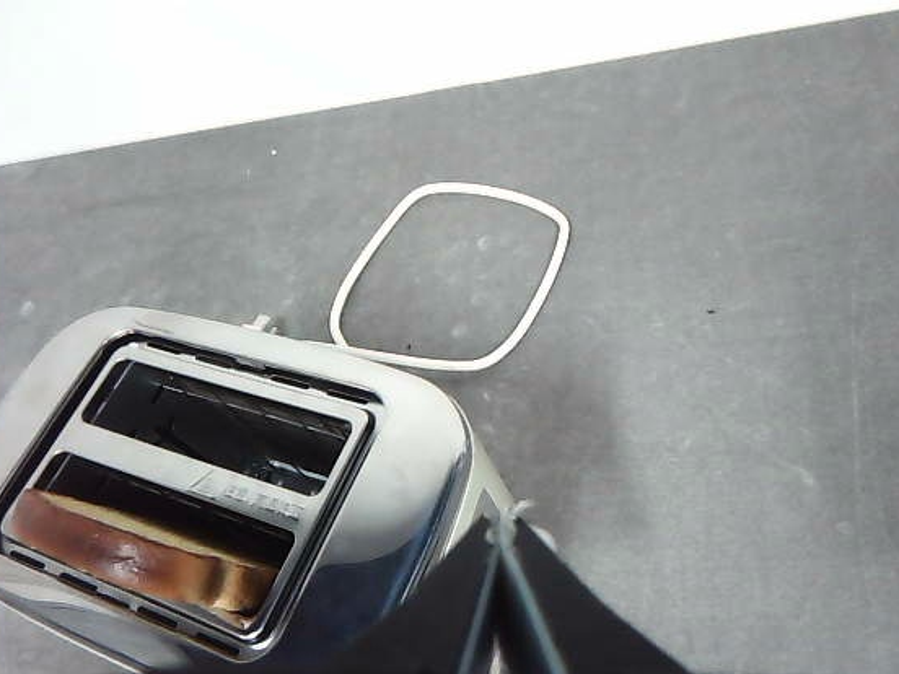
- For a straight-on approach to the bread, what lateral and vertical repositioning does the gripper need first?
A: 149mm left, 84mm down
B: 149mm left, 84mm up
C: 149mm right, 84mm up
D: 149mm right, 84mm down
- A
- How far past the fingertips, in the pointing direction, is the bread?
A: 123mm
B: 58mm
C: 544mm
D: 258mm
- A
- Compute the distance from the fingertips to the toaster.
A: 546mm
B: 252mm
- B
